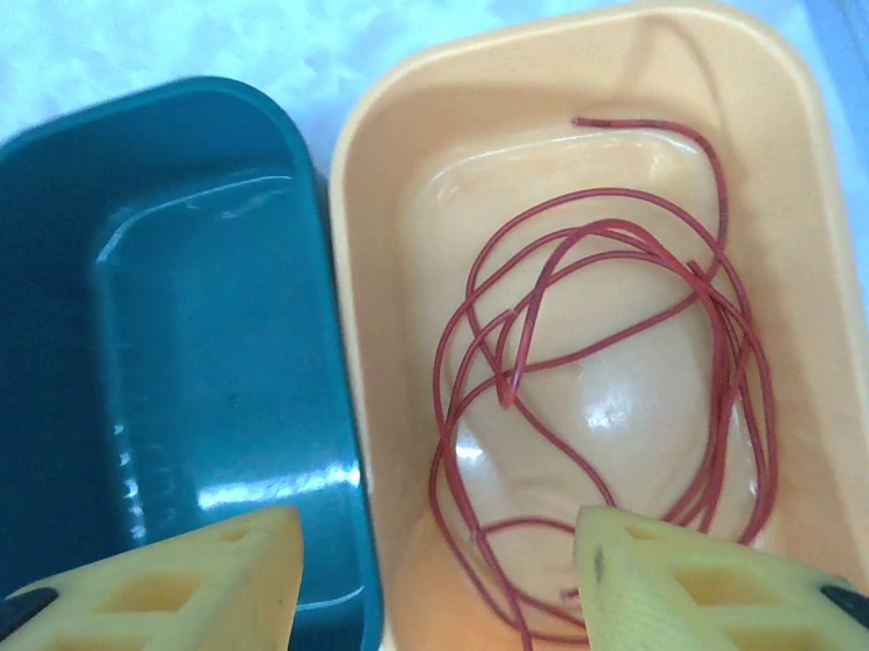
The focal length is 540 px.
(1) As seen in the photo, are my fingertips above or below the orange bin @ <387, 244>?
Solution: In the photo, the fingertips are below the orange bin @ <387, 244>.
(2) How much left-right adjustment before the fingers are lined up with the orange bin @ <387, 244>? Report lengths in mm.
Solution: Should be 20 mm left.
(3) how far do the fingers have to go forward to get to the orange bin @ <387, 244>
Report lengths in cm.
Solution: The orange bin @ <387, 244>: 15.2 cm.
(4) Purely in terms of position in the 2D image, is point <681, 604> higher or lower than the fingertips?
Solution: Point <681, 604> is lower in the 2D image.
